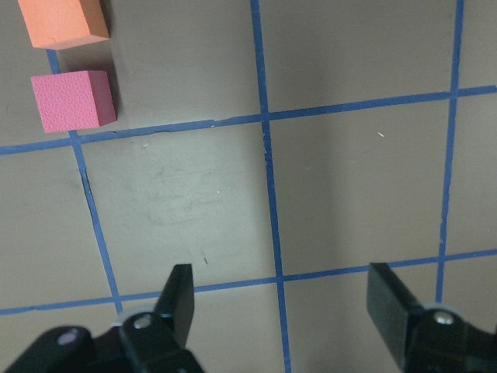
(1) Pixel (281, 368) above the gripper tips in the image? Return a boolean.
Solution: False.
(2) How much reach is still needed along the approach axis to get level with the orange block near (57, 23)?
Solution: That'd be 23.4 cm.
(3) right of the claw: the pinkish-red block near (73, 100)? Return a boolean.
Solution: false
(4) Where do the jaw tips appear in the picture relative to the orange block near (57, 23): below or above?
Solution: In the picture, the jaw tips are below the orange block near (57, 23).
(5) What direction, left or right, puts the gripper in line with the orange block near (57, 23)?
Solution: Looks like left.
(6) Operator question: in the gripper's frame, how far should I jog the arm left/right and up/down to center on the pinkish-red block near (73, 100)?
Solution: It's 20.9 cm to the left and 7.9 cm up in the gripper's frame.
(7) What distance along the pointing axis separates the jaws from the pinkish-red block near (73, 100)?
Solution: About 24.1 cm.
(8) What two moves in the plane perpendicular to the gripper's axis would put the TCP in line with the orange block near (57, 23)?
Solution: Aligning the claw with the orange block near (57, 23) in gripper coordinates takes 21.3 cm to the left and 15.4 cm up.
